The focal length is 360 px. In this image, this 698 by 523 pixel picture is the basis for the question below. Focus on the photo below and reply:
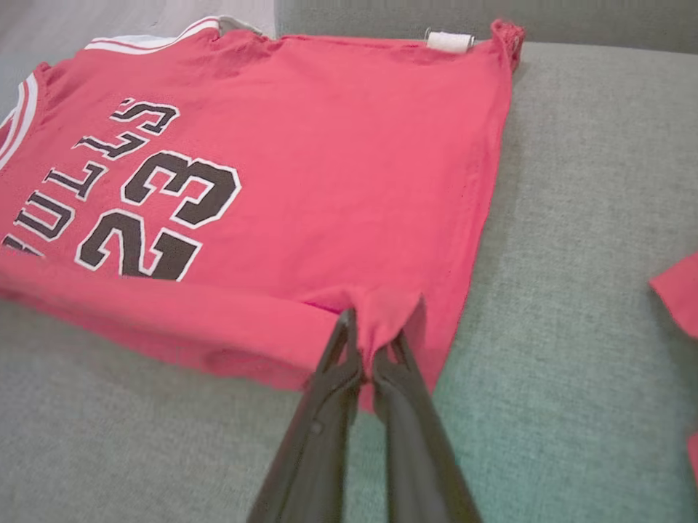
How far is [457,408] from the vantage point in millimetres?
137

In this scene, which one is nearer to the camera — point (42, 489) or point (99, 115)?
point (42, 489)

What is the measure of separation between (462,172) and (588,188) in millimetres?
60

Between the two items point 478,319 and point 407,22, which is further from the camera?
point 407,22

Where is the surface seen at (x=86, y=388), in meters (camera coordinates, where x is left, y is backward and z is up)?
(0.136, -0.182, -0.066)

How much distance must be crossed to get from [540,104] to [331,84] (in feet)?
0.420

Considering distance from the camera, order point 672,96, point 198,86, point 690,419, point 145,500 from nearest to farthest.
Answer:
point 690,419, point 145,500, point 672,96, point 198,86

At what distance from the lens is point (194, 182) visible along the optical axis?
0.717 feet

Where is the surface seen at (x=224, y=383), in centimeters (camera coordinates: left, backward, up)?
(5.8, -16.4, -5.7)

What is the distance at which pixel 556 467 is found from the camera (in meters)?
0.122

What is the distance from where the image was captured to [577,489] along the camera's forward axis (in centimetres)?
11.8

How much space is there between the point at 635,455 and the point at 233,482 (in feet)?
0.516

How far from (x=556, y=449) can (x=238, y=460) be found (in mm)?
128

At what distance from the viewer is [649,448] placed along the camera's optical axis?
118 mm

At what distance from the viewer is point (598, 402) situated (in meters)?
0.127

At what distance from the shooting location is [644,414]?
0.122 m

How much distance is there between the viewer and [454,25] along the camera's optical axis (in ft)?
1.161
